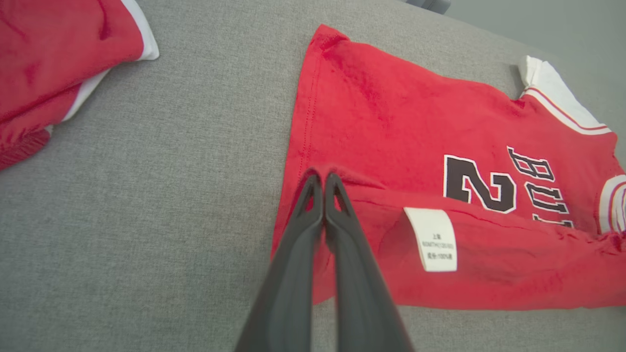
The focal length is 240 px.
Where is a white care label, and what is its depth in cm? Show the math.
Position in the image: (431, 224)
Endpoints: (425, 208), (446, 271)
Size in the image = √((446 - 425)² + (271 - 208)²) = 66 px
Physical size ≈ 3.1 cm
Depth = focal length · physical size / size in the image = 240 · 3.1 / 66 = 11.3 cm
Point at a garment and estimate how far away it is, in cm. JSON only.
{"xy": [431, 144], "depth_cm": 22.3}
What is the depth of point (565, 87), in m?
0.331
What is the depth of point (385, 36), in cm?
27.0
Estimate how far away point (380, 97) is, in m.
0.220
